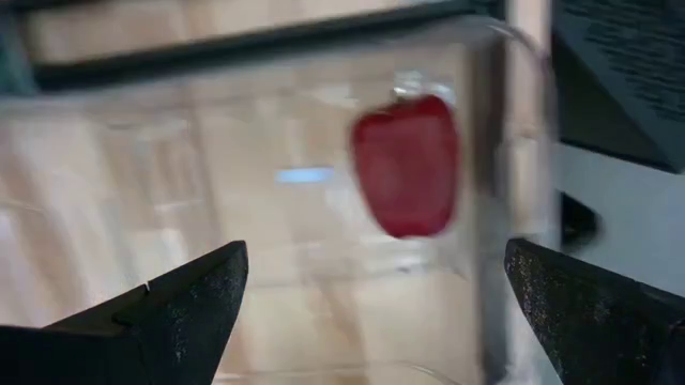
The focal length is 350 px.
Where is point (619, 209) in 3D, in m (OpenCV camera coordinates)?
(0.862, 0.042, 1.081)

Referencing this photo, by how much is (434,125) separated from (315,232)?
0.125 meters

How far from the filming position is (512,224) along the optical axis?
24.1cm

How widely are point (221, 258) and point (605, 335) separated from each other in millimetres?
89

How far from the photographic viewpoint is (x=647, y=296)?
67 mm

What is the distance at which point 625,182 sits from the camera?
3.475ft

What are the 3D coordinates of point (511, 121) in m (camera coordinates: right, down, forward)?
(0.105, -0.048, 0.220)

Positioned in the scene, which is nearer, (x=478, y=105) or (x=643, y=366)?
(x=643, y=366)

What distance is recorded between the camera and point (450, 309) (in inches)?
10.79

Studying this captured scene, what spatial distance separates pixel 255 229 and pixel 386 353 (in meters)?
0.151

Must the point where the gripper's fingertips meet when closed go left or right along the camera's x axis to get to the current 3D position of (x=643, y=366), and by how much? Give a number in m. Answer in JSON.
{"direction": "right", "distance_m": 0.045}

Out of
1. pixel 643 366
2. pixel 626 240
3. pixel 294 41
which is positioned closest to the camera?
pixel 643 366

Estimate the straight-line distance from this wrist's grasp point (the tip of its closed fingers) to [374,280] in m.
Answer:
0.170

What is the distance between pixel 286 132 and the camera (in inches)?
9.61

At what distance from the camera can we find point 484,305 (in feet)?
0.882

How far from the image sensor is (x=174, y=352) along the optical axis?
0.228ft

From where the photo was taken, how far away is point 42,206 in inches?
10.66

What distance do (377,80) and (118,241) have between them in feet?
0.777

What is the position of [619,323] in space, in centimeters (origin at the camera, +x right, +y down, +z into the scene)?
(5.4, 2.5, 6.7)

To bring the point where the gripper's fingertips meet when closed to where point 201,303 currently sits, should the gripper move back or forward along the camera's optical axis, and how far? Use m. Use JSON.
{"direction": "back", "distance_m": 0.031}

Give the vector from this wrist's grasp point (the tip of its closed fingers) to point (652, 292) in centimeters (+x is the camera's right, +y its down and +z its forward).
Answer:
(5.2, 0.0, -4.0)

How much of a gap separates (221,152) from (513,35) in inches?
8.12

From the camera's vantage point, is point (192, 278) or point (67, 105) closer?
point (192, 278)

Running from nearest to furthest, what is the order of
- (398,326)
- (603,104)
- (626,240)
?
1. (398,326)
2. (603,104)
3. (626,240)

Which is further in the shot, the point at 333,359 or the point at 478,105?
the point at 333,359

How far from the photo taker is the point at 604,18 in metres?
0.455

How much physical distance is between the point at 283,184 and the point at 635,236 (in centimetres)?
130.4
